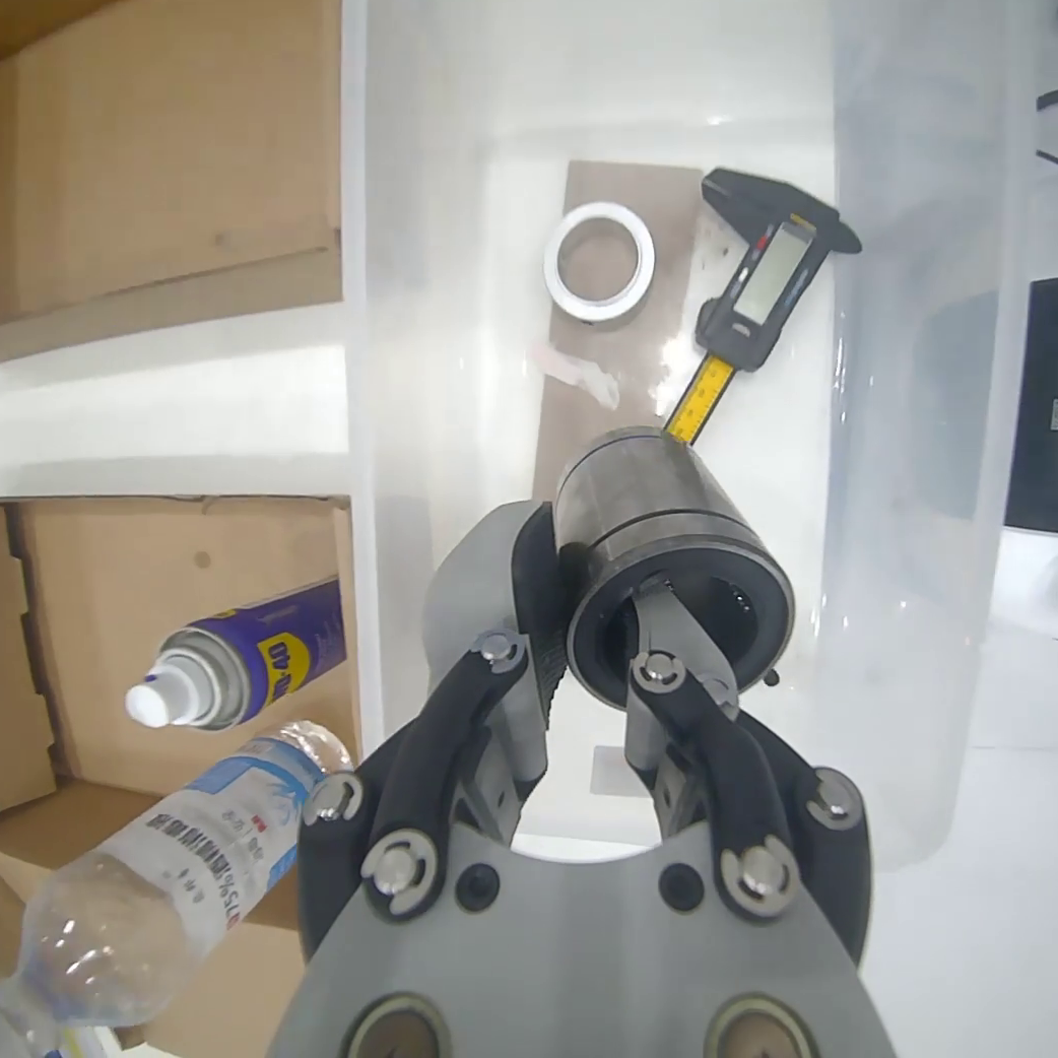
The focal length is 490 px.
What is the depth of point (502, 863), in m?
0.06
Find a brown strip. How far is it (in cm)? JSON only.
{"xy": [574, 431], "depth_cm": 23.9}
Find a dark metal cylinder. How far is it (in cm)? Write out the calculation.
Location: (670, 514)
Edges: (562, 577), (765, 548)
Span in pixels = sqrt((765 - 562)^2 + (577 - 548)^2) = 205 px
Physical span: about 4.8 cm
Depth = focal length * physical span / span in pixels = 490 * 4.8 / 205 = 11.5 cm
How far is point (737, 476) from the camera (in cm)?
23.2
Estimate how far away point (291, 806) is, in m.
0.23
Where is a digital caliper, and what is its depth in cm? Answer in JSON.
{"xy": [766, 280], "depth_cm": 20.3}
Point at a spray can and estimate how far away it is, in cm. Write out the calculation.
Location: (245, 656)
Edges: (222, 613), (254, 716)
Span in pixels = sqrt((254 - 222)^2 + (716 - 613)^2) = 108 px
Physical span: about 4.2 cm
Depth = focal length * physical span / span in pixels = 490 * 4.2 / 108 = 19.1 cm
